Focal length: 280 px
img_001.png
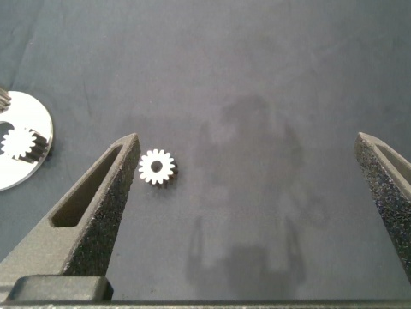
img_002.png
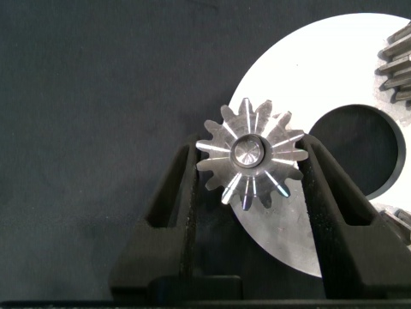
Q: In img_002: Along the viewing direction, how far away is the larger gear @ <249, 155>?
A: ~10.5 cm
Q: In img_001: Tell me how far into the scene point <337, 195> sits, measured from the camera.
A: ~32.9 cm
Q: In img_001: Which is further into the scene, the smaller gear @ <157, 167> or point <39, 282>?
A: The smaller gear @ <157, 167>
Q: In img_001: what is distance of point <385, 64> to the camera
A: ~37.4 cm
